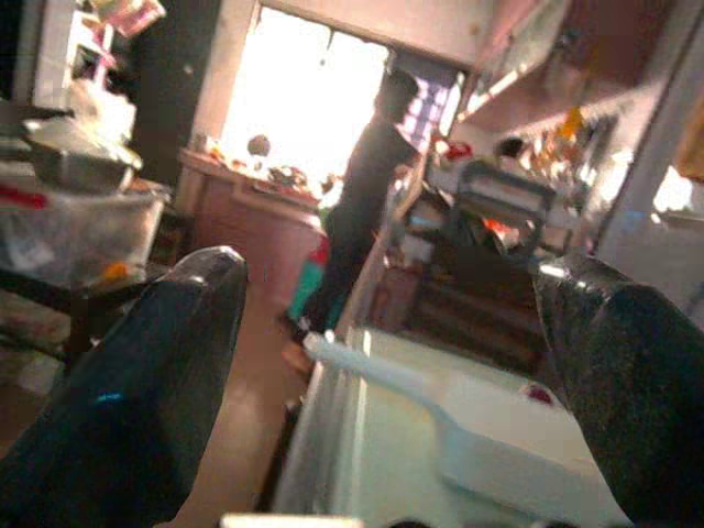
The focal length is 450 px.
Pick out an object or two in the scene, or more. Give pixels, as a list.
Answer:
- wooden counter (237, 215)

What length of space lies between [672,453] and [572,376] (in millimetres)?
25

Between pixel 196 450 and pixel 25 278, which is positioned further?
pixel 25 278

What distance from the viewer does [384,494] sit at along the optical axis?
0.287 meters

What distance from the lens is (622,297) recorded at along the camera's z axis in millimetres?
73

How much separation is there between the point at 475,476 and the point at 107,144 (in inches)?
48.94

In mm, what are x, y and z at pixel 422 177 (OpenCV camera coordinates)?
(190, -228, 1232)

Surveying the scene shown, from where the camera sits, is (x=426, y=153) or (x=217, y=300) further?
(x=426, y=153)

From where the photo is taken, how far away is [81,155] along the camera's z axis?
3.577ft

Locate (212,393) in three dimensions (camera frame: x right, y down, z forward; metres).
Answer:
(-0.025, 0.024, 0.078)

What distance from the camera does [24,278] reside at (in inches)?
42.68

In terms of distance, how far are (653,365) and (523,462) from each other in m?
0.282

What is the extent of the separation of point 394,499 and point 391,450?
0.052 m

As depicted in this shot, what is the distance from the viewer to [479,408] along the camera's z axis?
13.33 inches

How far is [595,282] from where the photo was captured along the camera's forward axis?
8.1 centimetres

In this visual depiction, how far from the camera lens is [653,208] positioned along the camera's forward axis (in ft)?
3.511

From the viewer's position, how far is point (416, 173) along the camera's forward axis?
127.1 cm
